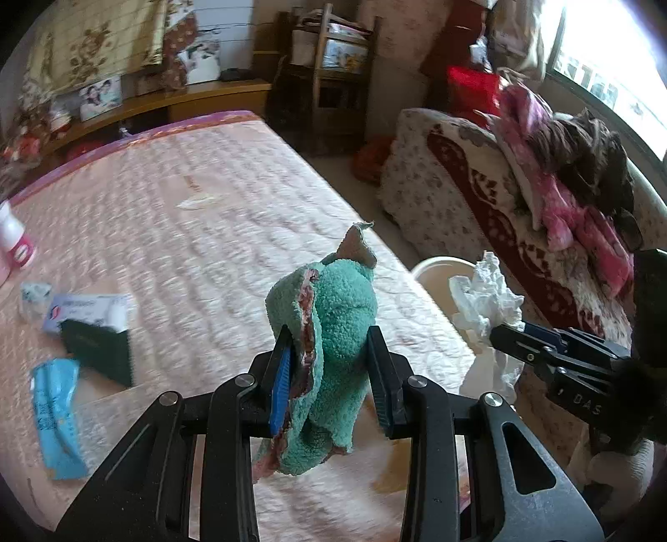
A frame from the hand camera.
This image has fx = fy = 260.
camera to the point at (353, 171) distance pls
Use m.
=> Roughly 1.289 m.
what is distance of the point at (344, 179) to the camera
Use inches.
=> About 49.3 in.
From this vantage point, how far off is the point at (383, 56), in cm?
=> Its depth is about 108.9 cm.
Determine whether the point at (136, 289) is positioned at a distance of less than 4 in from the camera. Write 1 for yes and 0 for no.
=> 0
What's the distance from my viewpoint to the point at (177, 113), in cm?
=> Estimated at 93.4 cm.
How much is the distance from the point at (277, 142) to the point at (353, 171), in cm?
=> They're about 90.1 cm apart.
